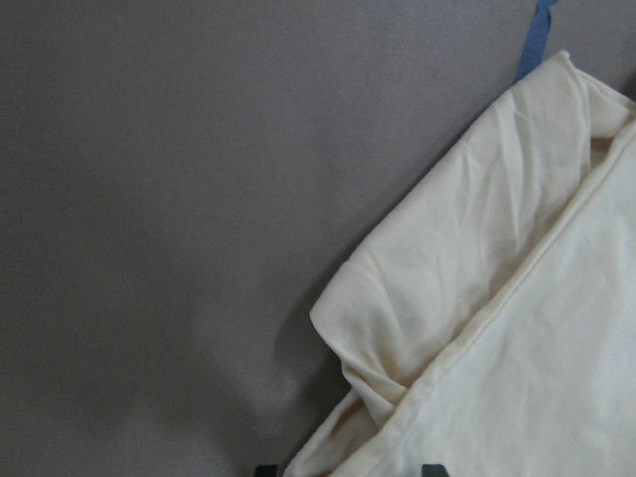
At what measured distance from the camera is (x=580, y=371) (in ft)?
0.59

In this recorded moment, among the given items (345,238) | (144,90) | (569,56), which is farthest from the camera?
(569,56)

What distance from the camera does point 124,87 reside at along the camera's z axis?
0.466ft

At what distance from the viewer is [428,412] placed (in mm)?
152

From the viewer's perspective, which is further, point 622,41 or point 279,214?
point 622,41

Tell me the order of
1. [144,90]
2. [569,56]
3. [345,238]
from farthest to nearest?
[569,56]
[345,238]
[144,90]

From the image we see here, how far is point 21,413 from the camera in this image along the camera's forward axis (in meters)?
0.13

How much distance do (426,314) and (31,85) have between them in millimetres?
142

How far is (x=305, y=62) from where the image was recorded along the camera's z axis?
160 mm

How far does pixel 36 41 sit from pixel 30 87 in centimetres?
1.4

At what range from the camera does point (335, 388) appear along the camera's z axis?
0.538 feet

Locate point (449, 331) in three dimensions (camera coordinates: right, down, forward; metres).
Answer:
(0.046, 0.032, 0.162)

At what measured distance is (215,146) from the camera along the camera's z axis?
15.1cm

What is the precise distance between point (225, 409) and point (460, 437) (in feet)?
0.27

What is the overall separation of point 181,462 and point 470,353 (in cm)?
10.2

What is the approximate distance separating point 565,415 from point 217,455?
5.19 inches

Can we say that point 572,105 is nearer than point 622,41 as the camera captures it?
Yes

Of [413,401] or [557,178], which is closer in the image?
[413,401]

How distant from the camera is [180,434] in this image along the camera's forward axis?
0.484ft

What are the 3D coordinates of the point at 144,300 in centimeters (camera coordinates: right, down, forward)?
(-5.4, 1.9, 14.4)

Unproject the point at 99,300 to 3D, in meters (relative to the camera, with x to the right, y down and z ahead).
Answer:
(-0.066, 0.018, 0.140)

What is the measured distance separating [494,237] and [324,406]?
0.286 ft

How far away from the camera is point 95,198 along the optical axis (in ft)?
0.46
